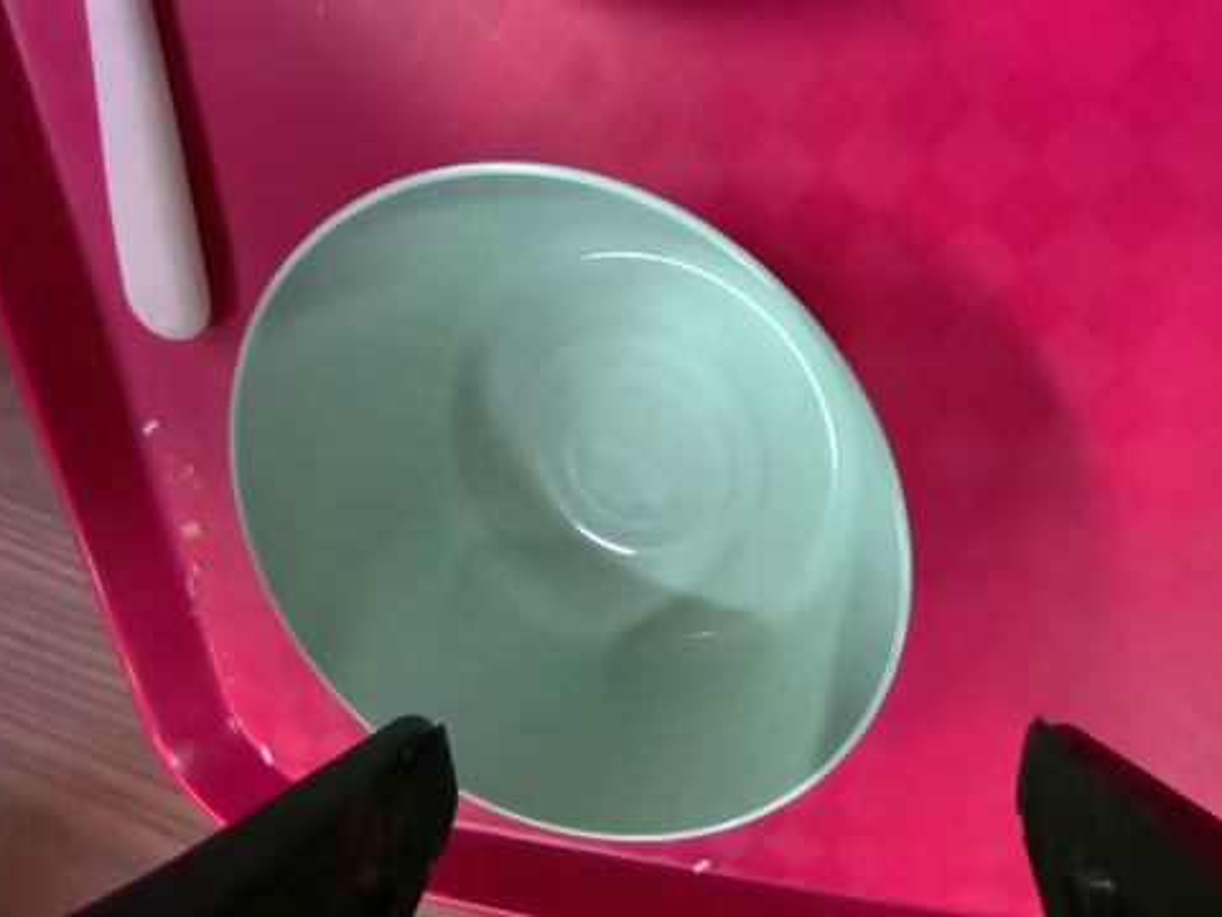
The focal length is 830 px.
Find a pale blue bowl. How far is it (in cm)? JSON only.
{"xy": [566, 497], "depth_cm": 18.5}
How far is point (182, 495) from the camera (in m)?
0.217
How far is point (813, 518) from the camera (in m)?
0.170
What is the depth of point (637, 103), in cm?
15.2
